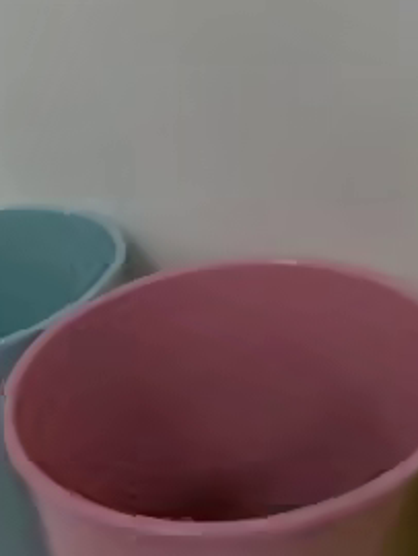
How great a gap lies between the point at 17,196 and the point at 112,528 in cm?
27.7

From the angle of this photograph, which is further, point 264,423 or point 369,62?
point 264,423

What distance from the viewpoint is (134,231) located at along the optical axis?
0.43 metres

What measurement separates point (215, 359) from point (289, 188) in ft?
0.28

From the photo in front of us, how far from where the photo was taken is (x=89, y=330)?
0.34 meters

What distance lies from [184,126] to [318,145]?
0.07 metres

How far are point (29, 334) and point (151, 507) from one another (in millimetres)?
112

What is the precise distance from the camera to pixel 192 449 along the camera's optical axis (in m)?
0.39

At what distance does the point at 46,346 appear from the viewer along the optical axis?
1.067ft

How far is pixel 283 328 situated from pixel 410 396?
0.219ft

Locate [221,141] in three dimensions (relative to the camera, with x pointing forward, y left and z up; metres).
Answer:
(0.368, -0.006, 0.063)

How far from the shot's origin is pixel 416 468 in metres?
0.24

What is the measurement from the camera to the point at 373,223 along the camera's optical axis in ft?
1.11

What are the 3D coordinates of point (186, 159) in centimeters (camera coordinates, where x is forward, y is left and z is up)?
(38.5, 1.1, 5.7)

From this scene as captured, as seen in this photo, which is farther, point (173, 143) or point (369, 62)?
point (173, 143)

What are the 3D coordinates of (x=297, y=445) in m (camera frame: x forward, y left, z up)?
(0.387, -0.042, -0.078)

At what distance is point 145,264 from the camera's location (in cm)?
43.8

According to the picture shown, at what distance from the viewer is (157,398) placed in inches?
14.77

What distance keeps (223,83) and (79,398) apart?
0.488 ft

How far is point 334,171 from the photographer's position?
340mm
